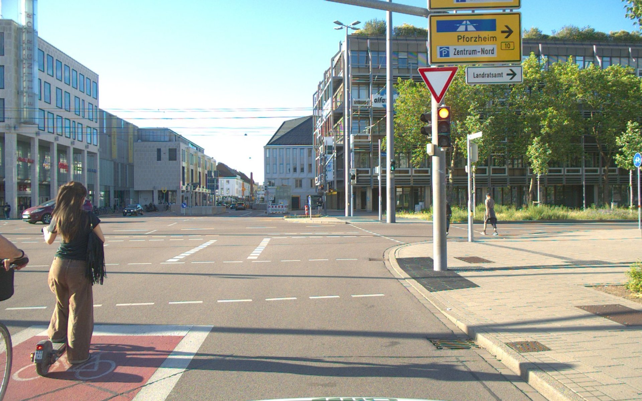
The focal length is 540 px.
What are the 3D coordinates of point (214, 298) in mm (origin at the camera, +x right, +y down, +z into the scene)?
(-1708, 1484, 8285)

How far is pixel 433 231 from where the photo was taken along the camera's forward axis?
2376cm

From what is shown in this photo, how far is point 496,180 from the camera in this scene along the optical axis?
68541 mm

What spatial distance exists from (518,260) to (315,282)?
5.73m

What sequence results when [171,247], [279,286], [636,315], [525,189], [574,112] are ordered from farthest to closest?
[525,189] → [574,112] → [171,247] → [279,286] → [636,315]

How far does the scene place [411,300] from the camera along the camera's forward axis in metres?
8.13

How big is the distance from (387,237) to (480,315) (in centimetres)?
1366

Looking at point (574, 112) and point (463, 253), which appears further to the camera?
point (574, 112)

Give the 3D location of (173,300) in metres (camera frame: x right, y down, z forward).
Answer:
(-2.25, 1.45, 7.96)

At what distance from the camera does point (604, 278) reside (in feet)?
30.9

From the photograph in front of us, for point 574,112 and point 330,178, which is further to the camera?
point 330,178

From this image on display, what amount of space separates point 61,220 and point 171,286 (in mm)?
4488

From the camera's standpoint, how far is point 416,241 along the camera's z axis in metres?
19.1

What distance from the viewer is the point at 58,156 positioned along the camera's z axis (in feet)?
233

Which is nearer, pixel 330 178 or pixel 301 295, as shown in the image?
pixel 301 295

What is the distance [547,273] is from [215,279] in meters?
6.16

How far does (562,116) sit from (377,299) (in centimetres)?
5273

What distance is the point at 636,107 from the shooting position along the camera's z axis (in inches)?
2537

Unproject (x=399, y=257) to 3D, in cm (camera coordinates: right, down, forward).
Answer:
(185, 146, 1364)

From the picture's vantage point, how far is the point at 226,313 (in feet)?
23.5

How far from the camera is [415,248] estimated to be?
16120 mm

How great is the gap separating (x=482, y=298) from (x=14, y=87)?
215 ft

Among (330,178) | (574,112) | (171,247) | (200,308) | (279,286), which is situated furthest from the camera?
(330,178)
